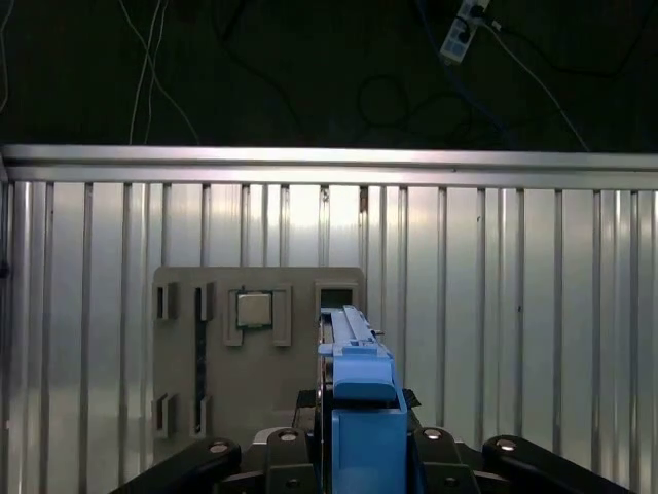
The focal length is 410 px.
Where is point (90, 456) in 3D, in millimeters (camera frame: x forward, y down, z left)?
(407, 207, 238)

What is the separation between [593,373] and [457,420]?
0.150 meters

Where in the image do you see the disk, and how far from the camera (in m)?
[325, 412], 0.128 m

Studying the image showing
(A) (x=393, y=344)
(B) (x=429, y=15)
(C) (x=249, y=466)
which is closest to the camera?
(C) (x=249, y=466)

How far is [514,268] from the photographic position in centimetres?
41.6

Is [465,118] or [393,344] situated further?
[465,118]

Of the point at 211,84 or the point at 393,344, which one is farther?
the point at 211,84

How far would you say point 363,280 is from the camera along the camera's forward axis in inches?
16.06

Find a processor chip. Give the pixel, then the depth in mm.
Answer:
(254, 310), 393 mm

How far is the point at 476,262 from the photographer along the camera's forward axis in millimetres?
416

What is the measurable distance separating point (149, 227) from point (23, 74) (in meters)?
1.269

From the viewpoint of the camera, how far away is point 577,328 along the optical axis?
41.5 cm

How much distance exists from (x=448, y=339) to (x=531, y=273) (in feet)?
0.356

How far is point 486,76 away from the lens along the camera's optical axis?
1.267m

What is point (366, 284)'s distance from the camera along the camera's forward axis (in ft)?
1.359

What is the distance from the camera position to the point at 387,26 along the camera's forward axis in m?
1.256

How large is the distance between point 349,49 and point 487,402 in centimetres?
115.2

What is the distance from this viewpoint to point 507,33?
4.167 feet

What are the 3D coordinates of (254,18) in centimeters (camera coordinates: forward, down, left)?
(125.9, -72.6, 22.4)
